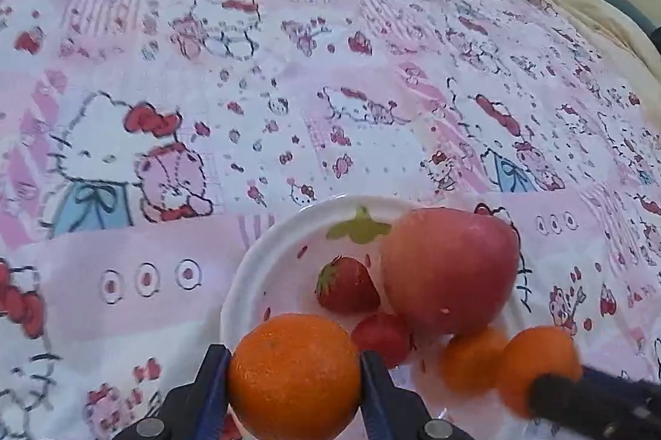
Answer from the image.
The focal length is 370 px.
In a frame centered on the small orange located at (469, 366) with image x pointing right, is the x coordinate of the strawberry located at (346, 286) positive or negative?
Negative
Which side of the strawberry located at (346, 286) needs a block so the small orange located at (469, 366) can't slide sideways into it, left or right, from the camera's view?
Right
